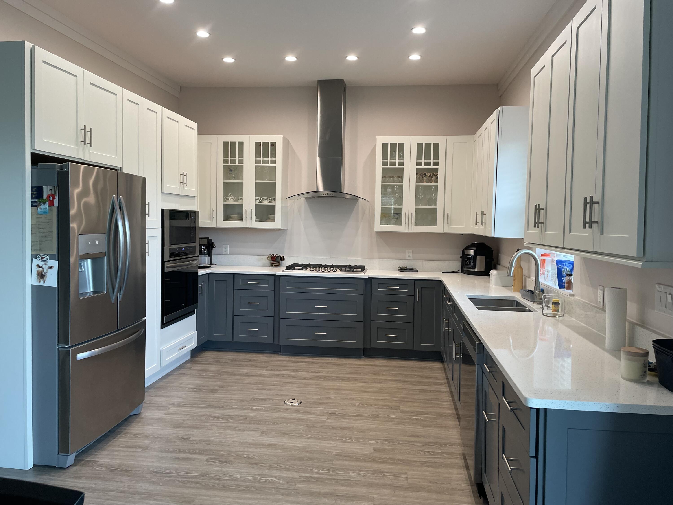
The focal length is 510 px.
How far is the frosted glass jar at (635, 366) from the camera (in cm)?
188.1
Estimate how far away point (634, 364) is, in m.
1.84
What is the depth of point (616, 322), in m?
2.34
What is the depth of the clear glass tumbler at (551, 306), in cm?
318.1
